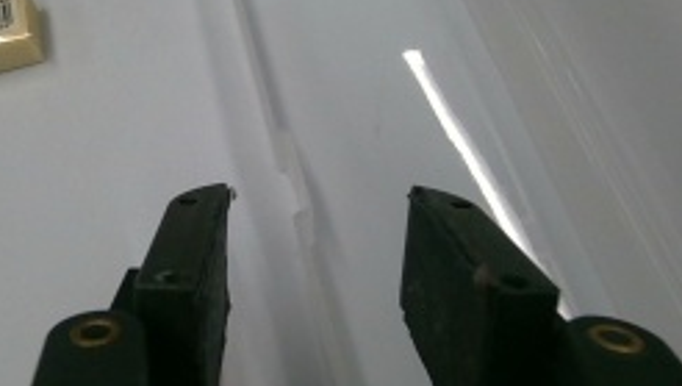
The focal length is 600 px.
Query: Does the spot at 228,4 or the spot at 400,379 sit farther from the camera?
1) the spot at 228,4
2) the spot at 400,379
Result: 1
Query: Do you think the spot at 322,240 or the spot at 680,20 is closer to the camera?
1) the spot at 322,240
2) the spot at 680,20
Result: 1
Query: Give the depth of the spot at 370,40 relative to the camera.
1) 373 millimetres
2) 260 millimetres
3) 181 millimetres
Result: 3
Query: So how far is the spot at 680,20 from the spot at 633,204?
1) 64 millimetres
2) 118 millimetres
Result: 1
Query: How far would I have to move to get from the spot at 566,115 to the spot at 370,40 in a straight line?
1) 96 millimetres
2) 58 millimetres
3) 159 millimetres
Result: 2
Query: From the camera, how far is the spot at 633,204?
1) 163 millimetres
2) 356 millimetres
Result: 1
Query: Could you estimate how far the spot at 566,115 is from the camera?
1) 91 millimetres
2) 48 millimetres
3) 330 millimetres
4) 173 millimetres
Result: 4
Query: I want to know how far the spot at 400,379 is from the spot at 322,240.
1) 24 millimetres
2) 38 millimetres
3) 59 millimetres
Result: 2
